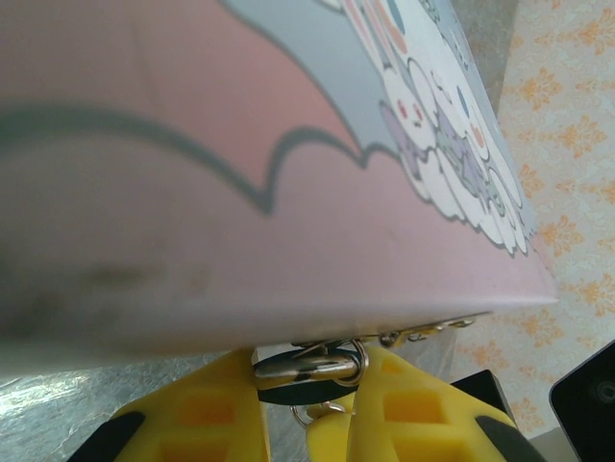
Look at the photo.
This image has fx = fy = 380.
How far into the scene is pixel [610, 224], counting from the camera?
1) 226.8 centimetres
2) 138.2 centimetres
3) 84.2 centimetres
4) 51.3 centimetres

4) 51.3 centimetres

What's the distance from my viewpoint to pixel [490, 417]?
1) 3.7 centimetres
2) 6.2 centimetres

2) 6.2 centimetres

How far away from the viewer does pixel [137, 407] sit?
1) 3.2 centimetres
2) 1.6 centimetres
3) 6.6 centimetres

3) 6.6 centimetres

